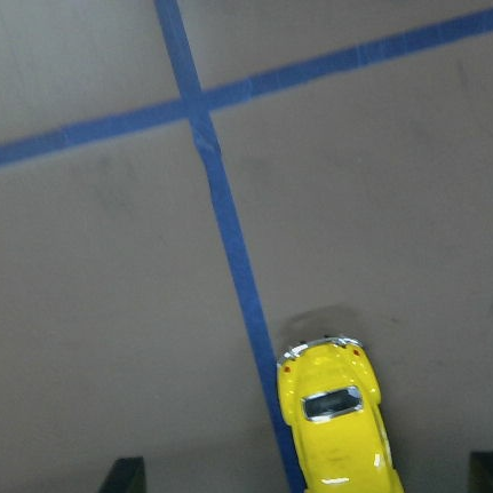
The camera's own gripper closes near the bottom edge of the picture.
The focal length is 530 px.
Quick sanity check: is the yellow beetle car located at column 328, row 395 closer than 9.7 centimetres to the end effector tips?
Yep
